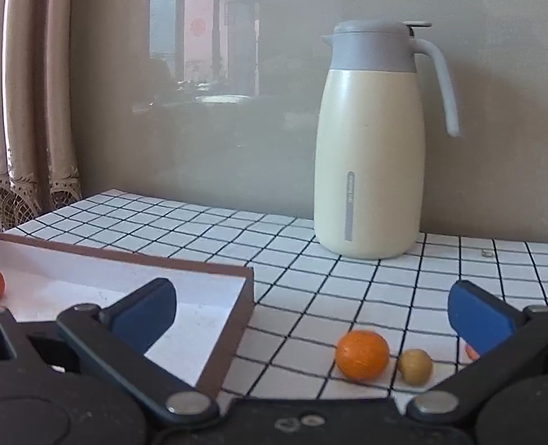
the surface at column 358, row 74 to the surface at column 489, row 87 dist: 0.197 metres
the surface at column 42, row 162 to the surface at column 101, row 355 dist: 0.798 metres
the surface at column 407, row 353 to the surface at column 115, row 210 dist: 0.521 metres
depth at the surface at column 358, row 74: 0.426 metres
